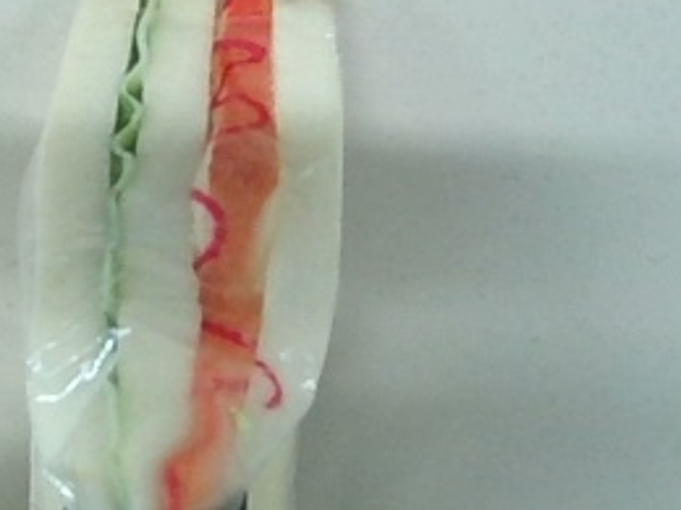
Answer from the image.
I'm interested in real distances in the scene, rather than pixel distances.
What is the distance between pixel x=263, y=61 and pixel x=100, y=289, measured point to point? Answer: Around 49 mm
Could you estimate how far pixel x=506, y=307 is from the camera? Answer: Around 230 mm
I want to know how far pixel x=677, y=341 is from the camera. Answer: Around 242 mm
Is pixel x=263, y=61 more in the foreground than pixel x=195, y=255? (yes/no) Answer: No
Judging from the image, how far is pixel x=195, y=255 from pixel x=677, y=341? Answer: Around 143 mm
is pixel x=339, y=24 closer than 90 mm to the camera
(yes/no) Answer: No
